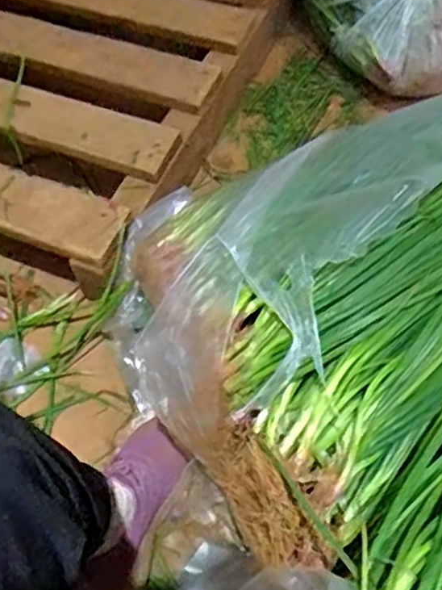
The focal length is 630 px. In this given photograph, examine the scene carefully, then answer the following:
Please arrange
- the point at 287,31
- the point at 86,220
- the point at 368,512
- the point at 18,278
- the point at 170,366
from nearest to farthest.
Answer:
the point at 368,512 → the point at 170,366 → the point at 86,220 → the point at 18,278 → the point at 287,31

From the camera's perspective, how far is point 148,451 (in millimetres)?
705

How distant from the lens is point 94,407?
821mm

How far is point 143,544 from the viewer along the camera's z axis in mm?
687

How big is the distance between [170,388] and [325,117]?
0.619 m

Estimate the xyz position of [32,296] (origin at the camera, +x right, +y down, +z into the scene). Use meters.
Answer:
(-0.267, 0.002, 0.893)

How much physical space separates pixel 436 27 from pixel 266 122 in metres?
0.288

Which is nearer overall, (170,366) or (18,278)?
(170,366)

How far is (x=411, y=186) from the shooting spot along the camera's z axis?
54.9 centimetres

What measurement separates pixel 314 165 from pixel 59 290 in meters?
0.435

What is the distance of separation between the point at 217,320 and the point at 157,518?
26.6cm

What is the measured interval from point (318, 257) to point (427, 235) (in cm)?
10.3

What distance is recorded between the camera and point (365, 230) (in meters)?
0.543

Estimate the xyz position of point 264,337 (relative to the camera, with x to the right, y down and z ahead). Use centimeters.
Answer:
(3.9, 3.8, 56.3)

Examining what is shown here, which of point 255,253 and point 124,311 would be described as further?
point 124,311

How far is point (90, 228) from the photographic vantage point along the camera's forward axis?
2.649ft

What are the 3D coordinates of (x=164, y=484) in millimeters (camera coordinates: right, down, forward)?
(-65, 216, 719)

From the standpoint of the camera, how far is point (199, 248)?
632mm

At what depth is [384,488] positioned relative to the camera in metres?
0.547

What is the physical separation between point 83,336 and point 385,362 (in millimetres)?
449

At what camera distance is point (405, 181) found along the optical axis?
55.7cm

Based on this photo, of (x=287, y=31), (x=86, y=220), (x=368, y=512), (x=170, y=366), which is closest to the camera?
(x=368, y=512)

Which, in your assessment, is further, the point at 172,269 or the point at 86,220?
the point at 86,220
